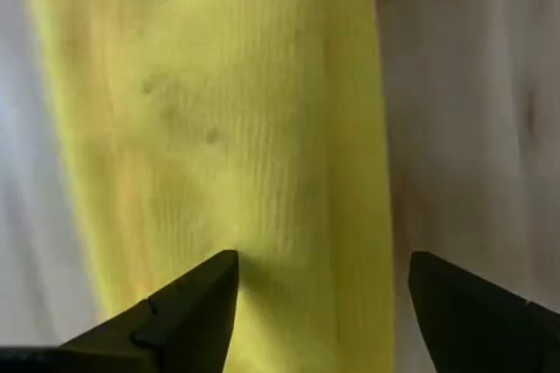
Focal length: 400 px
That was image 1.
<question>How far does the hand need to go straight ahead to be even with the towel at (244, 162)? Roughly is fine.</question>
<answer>Around 1 centimetre forward.</answer>
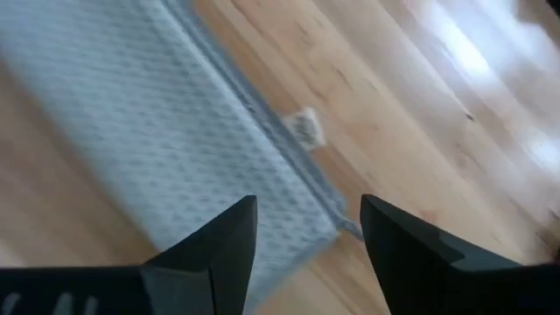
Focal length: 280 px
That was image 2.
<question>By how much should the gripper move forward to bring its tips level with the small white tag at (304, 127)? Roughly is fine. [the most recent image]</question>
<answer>About 8 centimetres, forward only.</answer>
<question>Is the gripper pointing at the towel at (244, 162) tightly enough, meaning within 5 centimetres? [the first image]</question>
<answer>Yep.</answer>
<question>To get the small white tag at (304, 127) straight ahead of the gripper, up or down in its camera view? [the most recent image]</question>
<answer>Direction: up.</answer>
